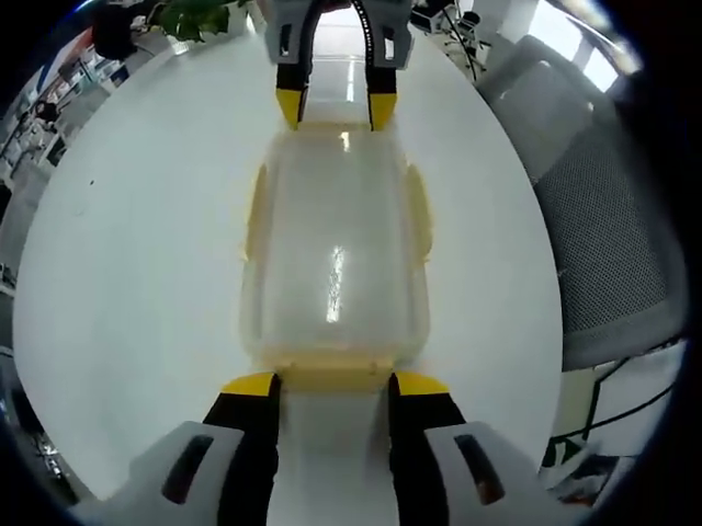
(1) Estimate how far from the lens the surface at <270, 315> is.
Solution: Roughly 13.1cm
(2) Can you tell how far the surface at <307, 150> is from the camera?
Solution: Roughly 17.7cm
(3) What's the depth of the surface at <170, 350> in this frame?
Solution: Roughly 12.3cm
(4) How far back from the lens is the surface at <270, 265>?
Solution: Roughly 14.3cm
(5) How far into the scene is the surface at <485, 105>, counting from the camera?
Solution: Roughly 23.0cm
